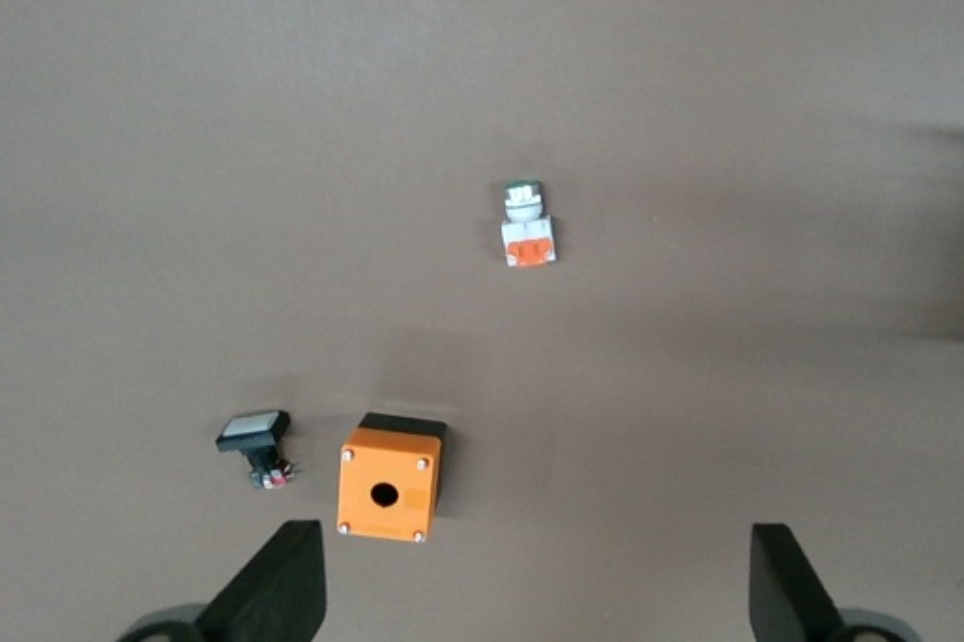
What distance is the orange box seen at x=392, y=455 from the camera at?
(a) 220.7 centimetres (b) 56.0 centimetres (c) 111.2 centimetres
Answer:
b
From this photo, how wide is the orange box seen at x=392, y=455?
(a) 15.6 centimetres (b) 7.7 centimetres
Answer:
b
